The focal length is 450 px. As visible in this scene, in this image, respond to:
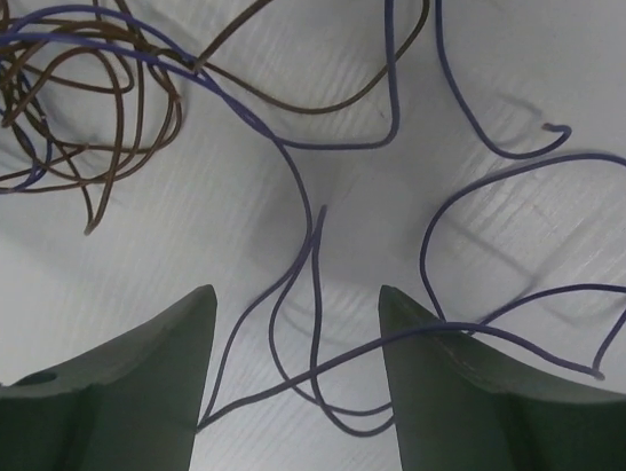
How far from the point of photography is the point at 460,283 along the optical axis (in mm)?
164

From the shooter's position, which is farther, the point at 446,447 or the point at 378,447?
the point at 378,447

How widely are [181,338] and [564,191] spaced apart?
0.424ft

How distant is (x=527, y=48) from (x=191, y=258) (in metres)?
0.14

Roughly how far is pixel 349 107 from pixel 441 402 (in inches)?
3.99

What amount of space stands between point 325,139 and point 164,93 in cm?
6.1

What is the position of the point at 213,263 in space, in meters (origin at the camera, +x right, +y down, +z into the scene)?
(-0.040, 0.011, 0.177)

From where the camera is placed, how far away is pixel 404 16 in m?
0.14

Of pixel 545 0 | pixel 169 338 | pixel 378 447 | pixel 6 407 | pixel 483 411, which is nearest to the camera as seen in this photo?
pixel 6 407

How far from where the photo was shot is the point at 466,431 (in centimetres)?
7.2

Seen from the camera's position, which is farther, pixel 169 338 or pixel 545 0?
pixel 545 0

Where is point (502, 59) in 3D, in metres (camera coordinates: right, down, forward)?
(0.059, -0.055, 0.140)

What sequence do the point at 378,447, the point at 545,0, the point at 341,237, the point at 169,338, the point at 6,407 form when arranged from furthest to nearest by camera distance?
1. the point at 378,447
2. the point at 341,237
3. the point at 545,0
4. the point at 169,338
5. the point at 6,407

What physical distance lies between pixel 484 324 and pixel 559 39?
0.321 ft

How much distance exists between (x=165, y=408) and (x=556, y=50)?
14.8 centimetres

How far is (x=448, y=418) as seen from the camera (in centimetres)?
8.1

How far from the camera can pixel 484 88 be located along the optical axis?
0.14m

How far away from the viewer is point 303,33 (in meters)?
0.15

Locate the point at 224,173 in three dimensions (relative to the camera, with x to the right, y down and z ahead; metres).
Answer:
(-0.033, -0.023, 0.165)

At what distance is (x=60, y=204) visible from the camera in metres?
0.18

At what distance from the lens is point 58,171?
174 millimetres

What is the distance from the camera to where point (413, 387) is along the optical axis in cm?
10.5

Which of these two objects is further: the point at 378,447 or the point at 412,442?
the point at 378,447
